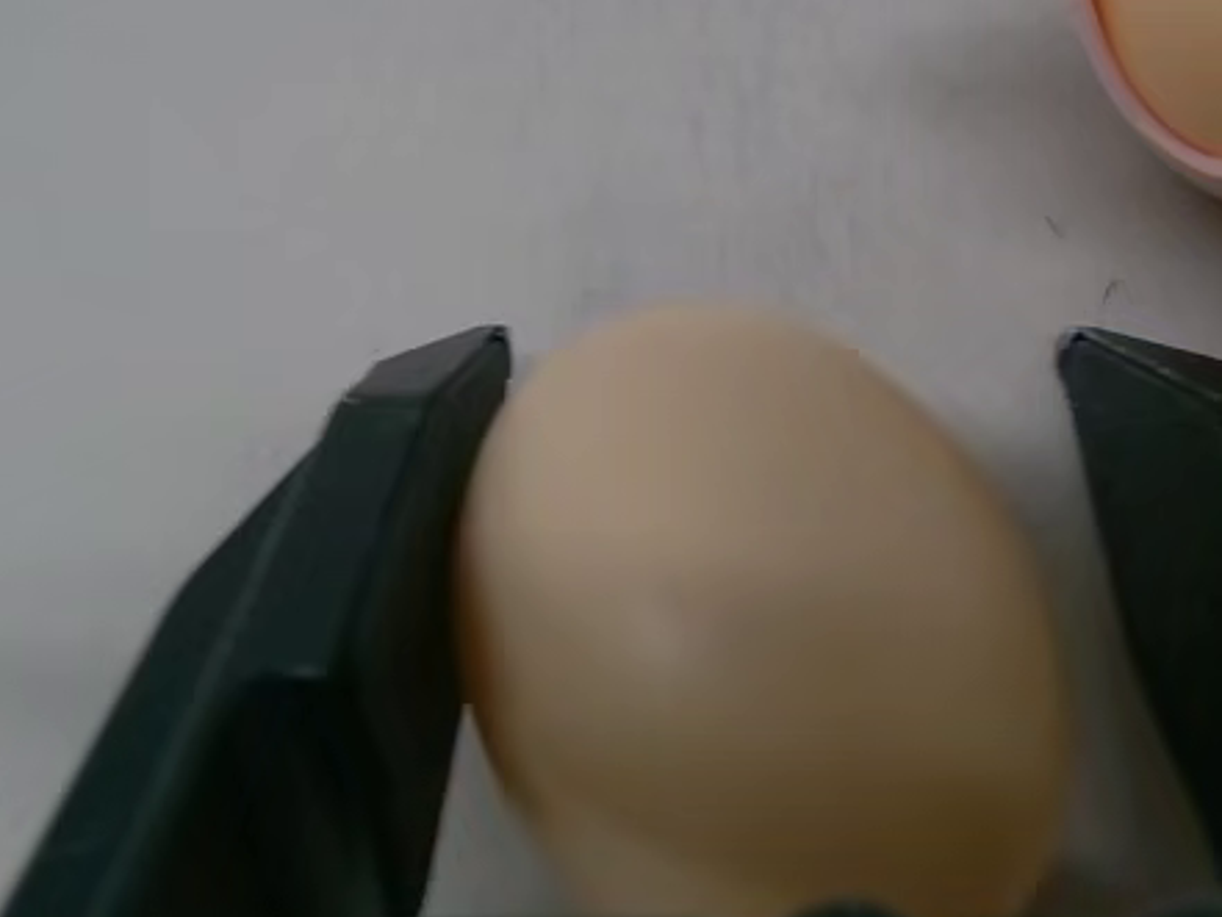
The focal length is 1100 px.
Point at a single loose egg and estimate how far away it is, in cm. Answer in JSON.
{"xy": [757, 610], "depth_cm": 6.8}
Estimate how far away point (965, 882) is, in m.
0.068
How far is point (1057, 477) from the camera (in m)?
0.097
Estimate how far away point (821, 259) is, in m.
0.107
